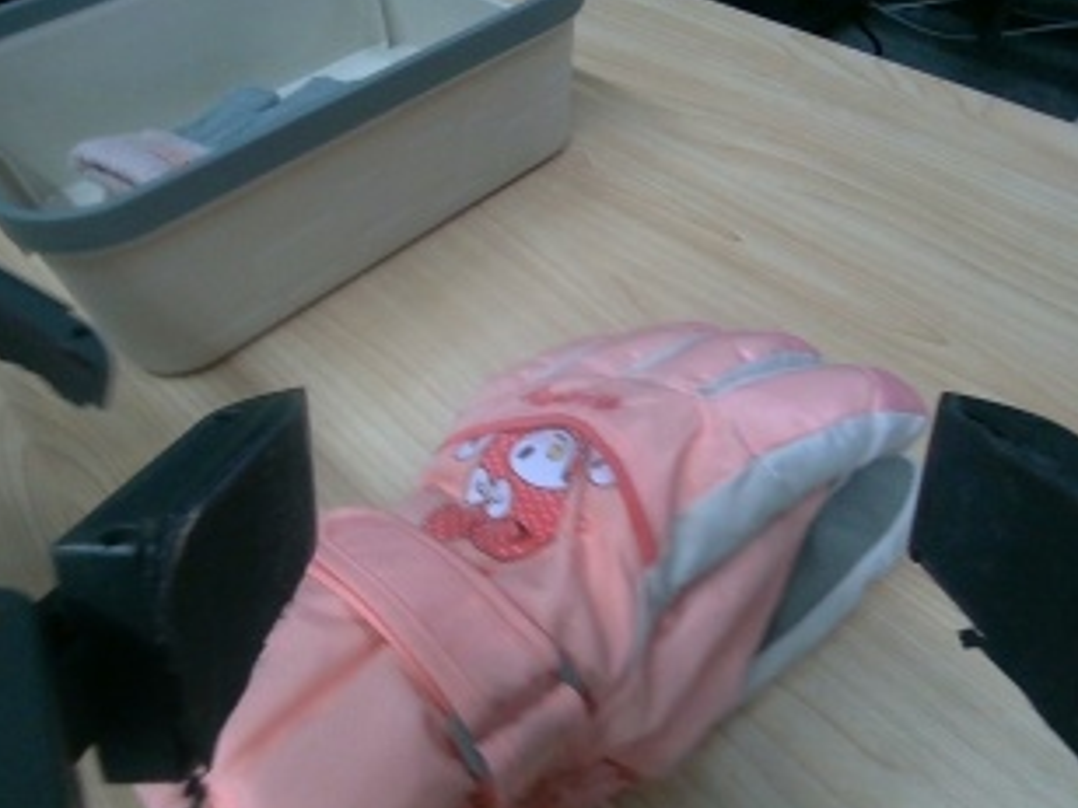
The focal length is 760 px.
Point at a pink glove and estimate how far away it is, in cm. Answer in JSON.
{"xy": [537, 624], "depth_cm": 14.5}
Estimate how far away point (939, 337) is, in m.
0.31
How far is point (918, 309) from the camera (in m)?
0.32
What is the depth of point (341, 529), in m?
0.16
